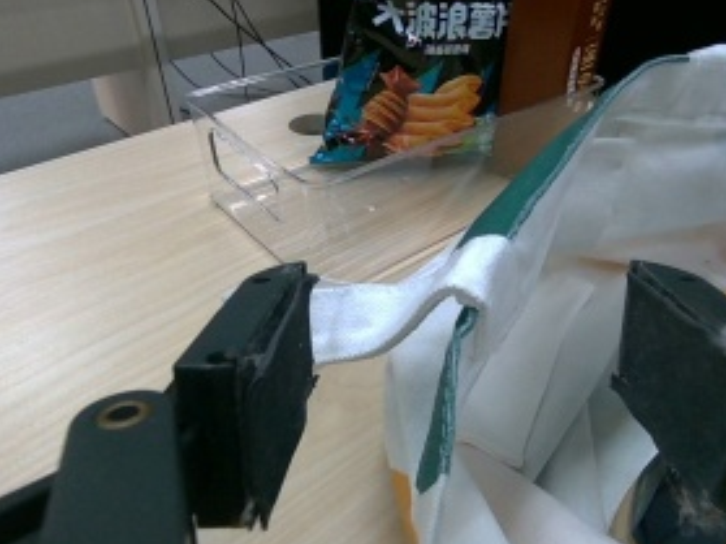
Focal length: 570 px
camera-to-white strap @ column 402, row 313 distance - 14 cm.
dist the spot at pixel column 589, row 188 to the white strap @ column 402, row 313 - 15 cm.
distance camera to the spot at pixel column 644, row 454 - 24 cm.
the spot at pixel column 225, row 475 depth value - 7 cm.
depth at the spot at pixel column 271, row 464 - 8 cm.
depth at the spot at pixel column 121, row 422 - 7 cm.
